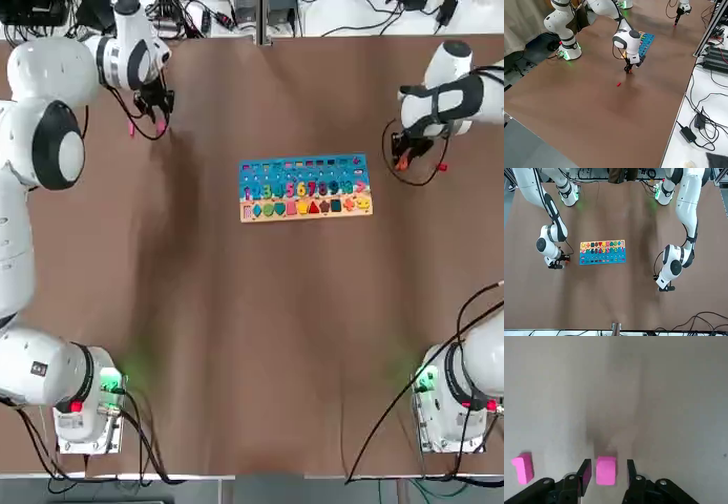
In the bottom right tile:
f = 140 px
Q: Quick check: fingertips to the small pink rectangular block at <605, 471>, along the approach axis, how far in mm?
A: 9
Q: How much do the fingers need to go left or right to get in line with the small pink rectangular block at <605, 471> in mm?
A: left by 5
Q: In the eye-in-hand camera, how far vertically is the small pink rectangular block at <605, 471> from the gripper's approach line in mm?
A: down by 11
